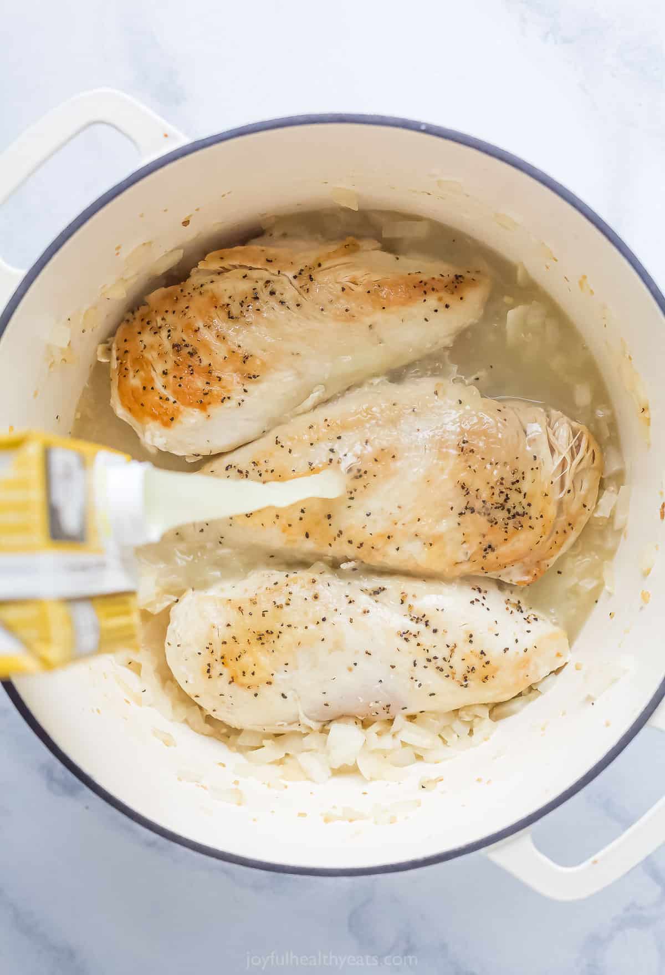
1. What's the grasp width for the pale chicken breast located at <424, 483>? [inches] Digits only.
3.1
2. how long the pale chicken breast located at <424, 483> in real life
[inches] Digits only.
6.3
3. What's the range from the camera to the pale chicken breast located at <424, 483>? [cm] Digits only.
51.8
